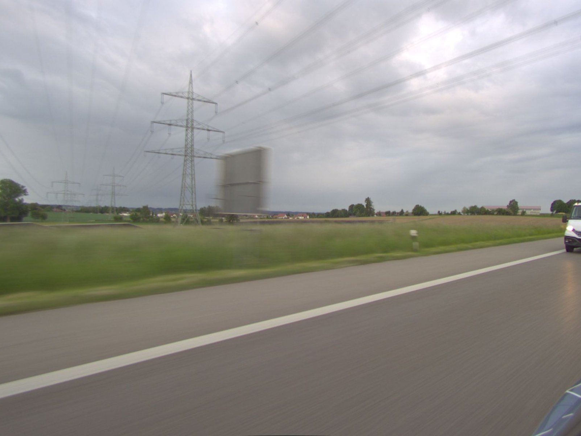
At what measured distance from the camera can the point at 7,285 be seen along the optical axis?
23.7 feet

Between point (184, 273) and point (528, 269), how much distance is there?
9.56 m

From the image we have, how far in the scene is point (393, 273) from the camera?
9500 millimetres

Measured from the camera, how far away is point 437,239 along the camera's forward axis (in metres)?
19.5

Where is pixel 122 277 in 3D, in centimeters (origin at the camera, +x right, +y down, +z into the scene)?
(-407, 139, 874)

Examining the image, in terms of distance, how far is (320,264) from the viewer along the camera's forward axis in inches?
422

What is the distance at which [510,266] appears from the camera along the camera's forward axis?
35.4 ft

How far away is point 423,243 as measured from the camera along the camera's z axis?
1836 cm

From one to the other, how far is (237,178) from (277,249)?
8.81ft

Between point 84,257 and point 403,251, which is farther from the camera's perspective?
point 403,251

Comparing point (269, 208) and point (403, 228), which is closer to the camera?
point (269, 208)

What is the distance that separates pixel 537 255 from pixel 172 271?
13.5 meters

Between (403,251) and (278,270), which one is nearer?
(278,270)

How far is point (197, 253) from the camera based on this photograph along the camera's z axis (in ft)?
33.9

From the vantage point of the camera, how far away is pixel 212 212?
1244 centimetres

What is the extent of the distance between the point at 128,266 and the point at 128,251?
1.55 m

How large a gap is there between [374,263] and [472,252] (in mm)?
6421

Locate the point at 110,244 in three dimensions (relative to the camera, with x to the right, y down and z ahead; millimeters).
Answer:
(-5316, 750, 10644)

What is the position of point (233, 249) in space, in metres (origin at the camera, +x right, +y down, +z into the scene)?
(-1.67, 0.87, 10.53)

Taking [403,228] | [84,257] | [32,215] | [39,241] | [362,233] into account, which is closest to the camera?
[84,257]

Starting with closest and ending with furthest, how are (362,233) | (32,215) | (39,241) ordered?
(39,241)
(32,215)
(362,233)

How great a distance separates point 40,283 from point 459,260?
12.0 m

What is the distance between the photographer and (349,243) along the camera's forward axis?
1451cm
